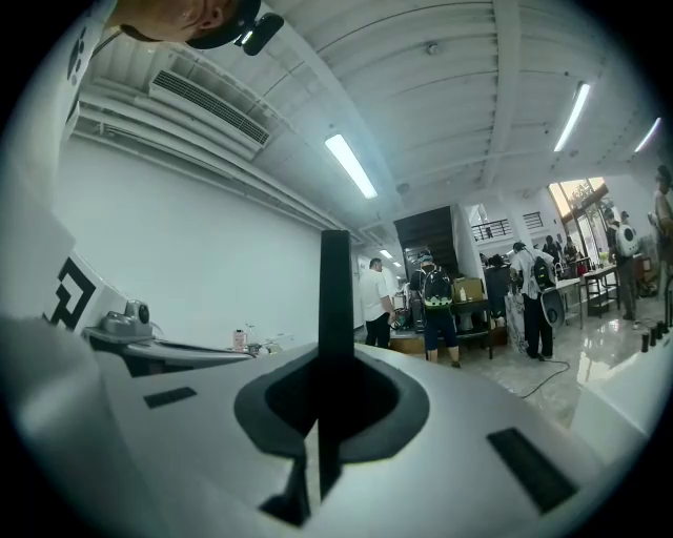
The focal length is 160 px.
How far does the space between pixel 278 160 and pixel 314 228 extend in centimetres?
149.7

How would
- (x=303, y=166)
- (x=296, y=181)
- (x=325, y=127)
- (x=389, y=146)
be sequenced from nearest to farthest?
(x=325, y=127) < (x=389, y=146) < (x=303, y=166) < (x=296, y=181)

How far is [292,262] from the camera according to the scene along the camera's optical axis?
236.9 centimetres

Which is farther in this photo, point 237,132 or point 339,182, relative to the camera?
point 339,182

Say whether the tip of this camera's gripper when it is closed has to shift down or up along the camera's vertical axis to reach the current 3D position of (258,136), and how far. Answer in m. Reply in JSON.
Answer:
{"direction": "up", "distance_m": 1.324}

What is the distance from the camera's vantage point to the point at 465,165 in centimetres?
180.8

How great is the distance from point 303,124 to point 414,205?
2.340 m

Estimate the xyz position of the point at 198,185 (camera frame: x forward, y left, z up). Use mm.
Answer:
(1305, 1515, 907)

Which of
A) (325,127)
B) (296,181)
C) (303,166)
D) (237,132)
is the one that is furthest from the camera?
(296,181)

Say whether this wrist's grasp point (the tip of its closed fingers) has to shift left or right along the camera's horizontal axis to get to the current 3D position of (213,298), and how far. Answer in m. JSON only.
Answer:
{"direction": "left", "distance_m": 1.200}

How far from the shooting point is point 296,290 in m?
2.305

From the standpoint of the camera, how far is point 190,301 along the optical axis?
3.757 feet

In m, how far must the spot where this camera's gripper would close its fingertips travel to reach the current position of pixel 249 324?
1.858

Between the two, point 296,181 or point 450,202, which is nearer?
point 296,181

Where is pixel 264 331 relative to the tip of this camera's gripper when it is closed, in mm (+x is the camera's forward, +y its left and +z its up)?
(1613, 840, -704)

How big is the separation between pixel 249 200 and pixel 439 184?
10.005ft

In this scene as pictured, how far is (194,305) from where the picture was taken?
116.1cm

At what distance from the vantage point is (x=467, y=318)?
86.04 inches

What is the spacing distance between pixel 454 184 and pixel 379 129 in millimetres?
1887

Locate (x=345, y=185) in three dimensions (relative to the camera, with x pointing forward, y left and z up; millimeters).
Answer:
(2340, -148, 1300)

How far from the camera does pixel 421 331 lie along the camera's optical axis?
263.3 cm

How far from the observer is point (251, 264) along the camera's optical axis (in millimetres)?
1780

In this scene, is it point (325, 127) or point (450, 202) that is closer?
point (325, 127)

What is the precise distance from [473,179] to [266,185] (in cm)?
334.9

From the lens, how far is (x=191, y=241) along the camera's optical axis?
4.045 feet

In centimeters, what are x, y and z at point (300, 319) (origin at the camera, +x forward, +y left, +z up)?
(223.5, 52.4, -76.6)

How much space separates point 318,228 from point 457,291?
9.090ft
